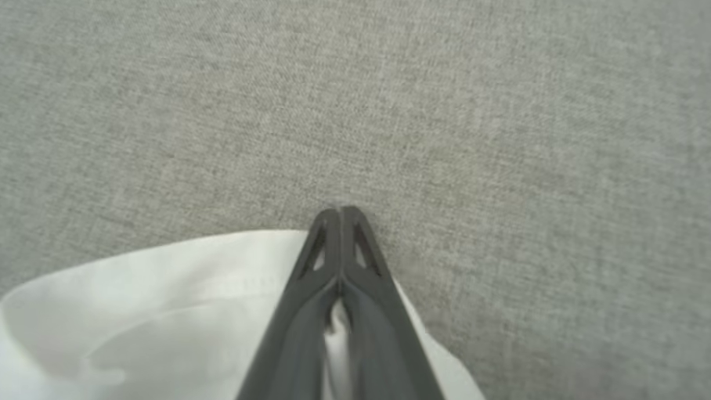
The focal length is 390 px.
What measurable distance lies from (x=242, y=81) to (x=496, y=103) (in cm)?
7.7

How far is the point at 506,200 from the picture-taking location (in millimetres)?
107

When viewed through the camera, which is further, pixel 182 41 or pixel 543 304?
pixel 182 41

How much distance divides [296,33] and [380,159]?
5.1 cm

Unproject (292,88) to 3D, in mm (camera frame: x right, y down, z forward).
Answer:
(-19, -34, 117)

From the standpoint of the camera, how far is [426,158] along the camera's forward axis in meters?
0.11

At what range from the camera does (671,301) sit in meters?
0.10

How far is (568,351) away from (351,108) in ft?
0.28

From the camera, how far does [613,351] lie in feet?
0.32

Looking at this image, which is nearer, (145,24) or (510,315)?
(510,315)

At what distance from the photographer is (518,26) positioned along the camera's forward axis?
0.12 m

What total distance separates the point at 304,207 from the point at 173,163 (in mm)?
42

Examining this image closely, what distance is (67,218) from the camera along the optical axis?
10.5 centimetres

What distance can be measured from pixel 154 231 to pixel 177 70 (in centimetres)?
5.3

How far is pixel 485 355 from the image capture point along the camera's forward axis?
98 mm

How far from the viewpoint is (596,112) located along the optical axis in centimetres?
11.4

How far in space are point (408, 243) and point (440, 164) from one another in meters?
0.02

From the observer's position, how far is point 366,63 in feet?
0.39

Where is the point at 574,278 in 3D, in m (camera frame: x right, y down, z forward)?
(0.055, 0.020, 0.102)

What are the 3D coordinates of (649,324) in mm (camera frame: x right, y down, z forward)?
(72, 31, 100)
